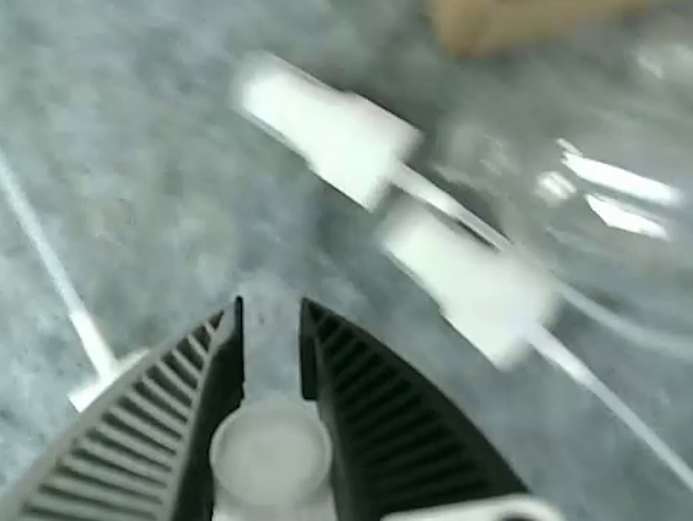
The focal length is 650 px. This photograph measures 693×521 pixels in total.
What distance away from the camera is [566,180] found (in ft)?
0.533

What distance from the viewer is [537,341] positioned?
0.167 metres

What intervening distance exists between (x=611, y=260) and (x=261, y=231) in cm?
8.7

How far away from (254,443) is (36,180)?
107 mm

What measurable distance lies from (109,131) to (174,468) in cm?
10.5

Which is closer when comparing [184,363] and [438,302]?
[184,363]

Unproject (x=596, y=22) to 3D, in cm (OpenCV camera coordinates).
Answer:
(6.0, -5.7, 16.0)

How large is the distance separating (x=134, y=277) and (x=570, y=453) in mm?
121

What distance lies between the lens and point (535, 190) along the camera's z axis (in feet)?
0.534

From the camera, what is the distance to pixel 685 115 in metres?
0.160

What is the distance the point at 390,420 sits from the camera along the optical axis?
0.340 ft

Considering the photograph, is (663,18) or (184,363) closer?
(184,363)

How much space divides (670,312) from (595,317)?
0.059 ft

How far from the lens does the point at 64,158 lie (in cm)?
16.8

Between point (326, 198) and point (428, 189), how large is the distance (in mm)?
26

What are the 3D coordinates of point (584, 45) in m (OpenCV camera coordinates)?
(0.057, -0.052, 0.160)

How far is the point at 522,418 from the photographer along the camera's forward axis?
16.9 centimetres

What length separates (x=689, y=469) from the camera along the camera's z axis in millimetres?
168

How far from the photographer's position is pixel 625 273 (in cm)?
16.4

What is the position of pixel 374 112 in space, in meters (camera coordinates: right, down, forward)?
(0.007, -0.037, 0.162)
